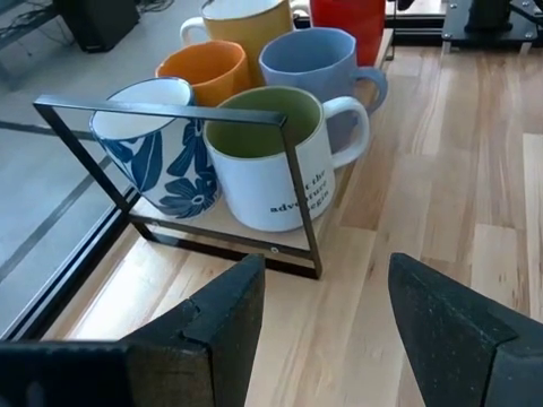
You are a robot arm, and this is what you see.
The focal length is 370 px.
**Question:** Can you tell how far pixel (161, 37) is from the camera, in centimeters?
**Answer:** 311.6 cm

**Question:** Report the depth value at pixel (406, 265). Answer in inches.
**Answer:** 3.6 in

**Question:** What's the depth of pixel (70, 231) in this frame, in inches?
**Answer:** 67.4 in

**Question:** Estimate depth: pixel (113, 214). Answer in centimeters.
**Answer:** 42.4 cm

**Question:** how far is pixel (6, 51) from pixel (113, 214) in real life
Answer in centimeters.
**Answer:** 411.8 cm

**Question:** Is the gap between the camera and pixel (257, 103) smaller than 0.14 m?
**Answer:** no

